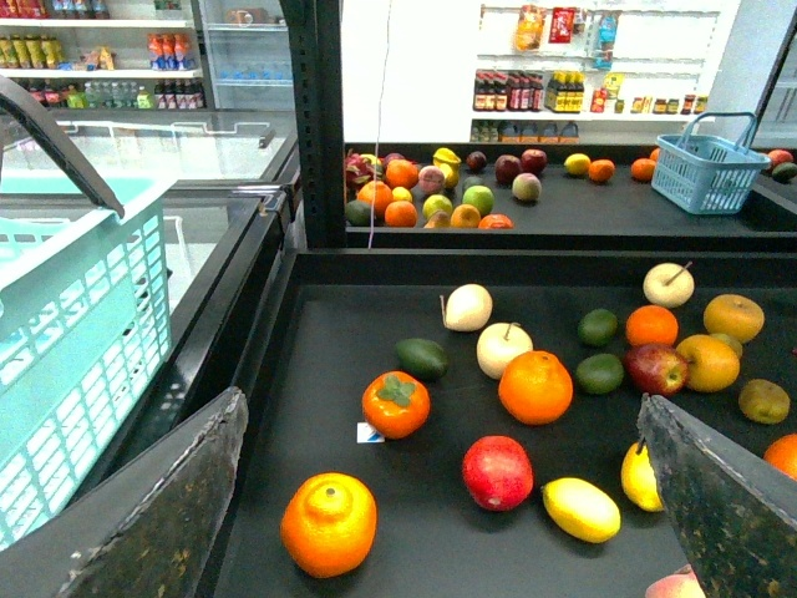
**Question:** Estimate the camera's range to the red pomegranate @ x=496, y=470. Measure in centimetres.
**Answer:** 54.2 cm

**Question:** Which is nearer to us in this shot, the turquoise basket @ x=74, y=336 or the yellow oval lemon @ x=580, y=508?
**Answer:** The turquoise basket

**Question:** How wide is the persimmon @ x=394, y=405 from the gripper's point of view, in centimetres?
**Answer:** 8.8 cm

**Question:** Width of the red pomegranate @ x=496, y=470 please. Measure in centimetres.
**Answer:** 7.9 cm

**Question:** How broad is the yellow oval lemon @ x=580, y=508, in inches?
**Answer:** 2.3 in

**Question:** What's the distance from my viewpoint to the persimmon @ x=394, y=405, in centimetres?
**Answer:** 63.2 cm

